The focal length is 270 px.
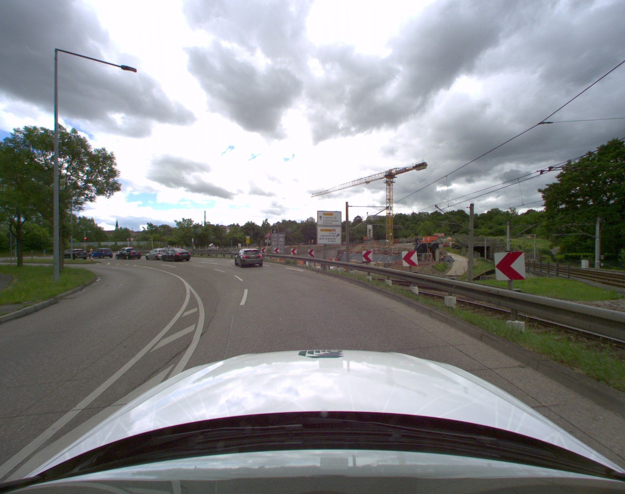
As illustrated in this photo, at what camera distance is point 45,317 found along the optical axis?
22.7 feet

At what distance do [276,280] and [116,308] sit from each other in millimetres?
6640

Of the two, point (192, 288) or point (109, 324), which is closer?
point (109, 324)

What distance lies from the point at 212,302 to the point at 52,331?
11.1 ft

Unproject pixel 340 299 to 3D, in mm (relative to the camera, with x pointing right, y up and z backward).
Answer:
(805, -1513, -7784)

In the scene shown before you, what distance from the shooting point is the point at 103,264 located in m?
32.0

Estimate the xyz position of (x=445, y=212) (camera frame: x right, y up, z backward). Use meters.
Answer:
(9.79, 2.47, -19.64)

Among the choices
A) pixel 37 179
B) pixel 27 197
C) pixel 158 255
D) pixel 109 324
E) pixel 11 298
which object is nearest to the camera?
pixel 109 324

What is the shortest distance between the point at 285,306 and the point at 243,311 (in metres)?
1.07

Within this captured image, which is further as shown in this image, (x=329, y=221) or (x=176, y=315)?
(x=329, y=221)

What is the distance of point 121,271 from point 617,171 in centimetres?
6113

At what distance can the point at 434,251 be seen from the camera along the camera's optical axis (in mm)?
67208

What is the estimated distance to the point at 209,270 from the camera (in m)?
20.7

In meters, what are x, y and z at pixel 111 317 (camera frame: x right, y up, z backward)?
(-4.99, -1.72, -6.78)

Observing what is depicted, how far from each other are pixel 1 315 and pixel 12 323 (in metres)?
0.71

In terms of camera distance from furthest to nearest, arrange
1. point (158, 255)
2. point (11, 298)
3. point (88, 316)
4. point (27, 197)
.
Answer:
point (158, 255), point (27, 197), point (11, 298), point (88, 316)

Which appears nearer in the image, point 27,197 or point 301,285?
point 301,285

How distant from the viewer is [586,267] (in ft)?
113

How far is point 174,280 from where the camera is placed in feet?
48.1

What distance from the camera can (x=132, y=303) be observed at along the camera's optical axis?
8.40 metres

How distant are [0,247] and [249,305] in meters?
74.3

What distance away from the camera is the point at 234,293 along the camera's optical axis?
9437 mm

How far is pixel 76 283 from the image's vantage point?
40.8 ft
